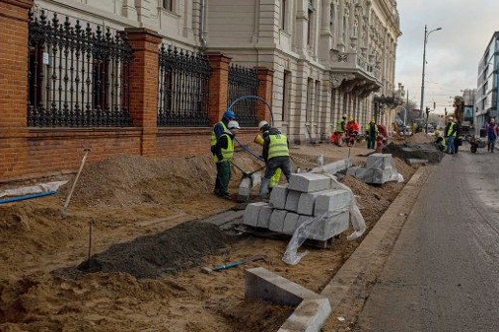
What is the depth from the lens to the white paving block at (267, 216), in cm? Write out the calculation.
Edge pixels: (268, 204), (260, 228)
True size parallel to the image plane ≈ 35.1 cm
Apparent size = √((268 - 260)² + (228 - 204)²) = 25 px
Focal length ≈ 570 px
Distance from the camera = focal length × true size / apparent size = 570 × 35.1 / 25 = 800.3 cm
